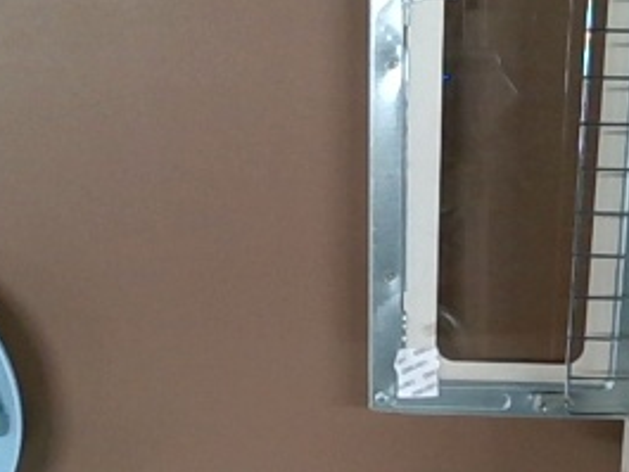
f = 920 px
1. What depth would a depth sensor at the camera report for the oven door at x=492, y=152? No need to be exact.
552 mm
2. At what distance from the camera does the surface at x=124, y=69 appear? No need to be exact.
565 mm
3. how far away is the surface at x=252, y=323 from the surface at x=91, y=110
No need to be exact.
162 mm
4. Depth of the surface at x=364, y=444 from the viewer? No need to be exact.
592 mm
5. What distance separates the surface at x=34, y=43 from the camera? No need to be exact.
567 mm
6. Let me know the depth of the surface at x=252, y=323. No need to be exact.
585 mm
